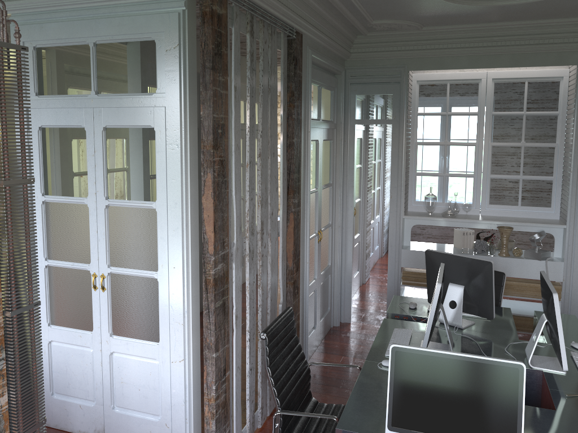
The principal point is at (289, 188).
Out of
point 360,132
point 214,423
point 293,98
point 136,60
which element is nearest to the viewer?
point 214,423

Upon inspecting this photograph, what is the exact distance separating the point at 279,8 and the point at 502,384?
2392 millimetres

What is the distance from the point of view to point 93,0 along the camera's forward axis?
9.64 feet

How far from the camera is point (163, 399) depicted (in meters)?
3.11

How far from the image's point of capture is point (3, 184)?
145cm

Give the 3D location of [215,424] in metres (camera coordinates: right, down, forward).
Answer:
(-0.39, 1.27, 2.68)

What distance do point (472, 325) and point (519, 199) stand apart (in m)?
2.10

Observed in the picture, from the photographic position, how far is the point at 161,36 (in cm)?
286

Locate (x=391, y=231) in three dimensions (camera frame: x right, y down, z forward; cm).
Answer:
(106, 44, 516)

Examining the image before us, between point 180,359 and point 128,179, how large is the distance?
45.0 inches

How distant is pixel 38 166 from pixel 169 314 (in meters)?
1.31

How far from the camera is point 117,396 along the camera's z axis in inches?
128

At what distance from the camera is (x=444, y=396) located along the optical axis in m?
1.87

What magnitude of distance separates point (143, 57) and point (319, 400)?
9.12 feet

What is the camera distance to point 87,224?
10.5 ft

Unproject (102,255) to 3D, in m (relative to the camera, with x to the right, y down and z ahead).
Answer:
(-1.18, 0.42, 3.15)

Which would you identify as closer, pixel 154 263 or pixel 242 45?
pixel 154 263

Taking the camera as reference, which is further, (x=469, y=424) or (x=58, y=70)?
(x=58, y=70)

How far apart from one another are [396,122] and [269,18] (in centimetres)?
229

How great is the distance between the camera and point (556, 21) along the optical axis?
164 inches

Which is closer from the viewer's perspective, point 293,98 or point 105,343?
point 105,343

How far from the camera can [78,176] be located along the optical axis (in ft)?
10.4

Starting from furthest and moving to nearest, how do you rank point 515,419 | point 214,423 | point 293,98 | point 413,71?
point 413,71, point 293,98, point 214,423, point 515,419
